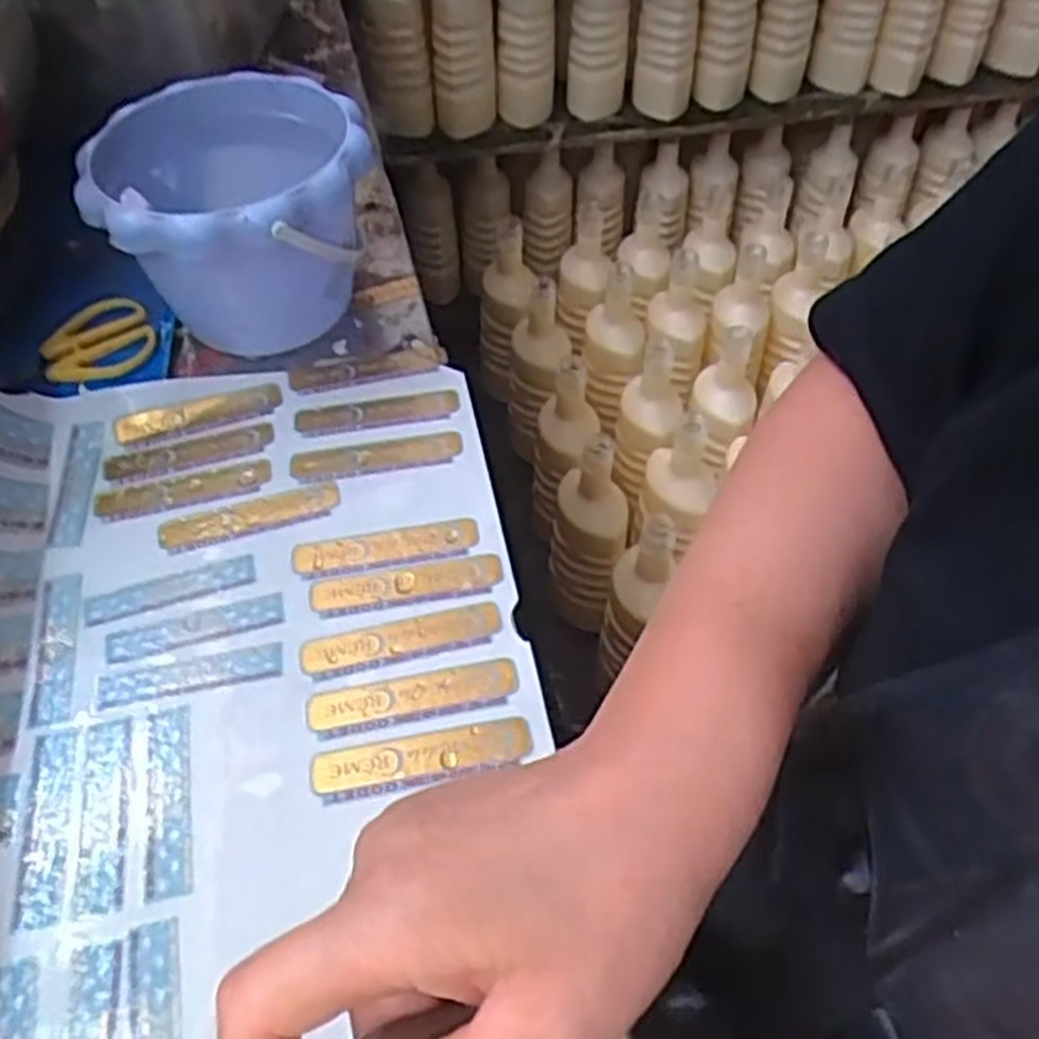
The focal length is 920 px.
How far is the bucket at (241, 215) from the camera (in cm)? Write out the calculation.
Edges: (75, 164), (373, 164)
Actual size: about 17.1 cm
Size in pixels = 373 - 75 = 298 px
Distance from the camera = focal length * actual size / size in pixels = 920 * 17.1 / 298 = 52.8 cm
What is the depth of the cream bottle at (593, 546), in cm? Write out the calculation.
Edges: (606, 435), (574, 626)
Actual size: about 19.8 cm
Size in pixels = sqrt((606 - 574)^2 + (626 - 435)^2) = 194 px
Distance from the camera = focal length * actual size / size in pixels = 920 * 19.8 / 194 = 93.9 cm
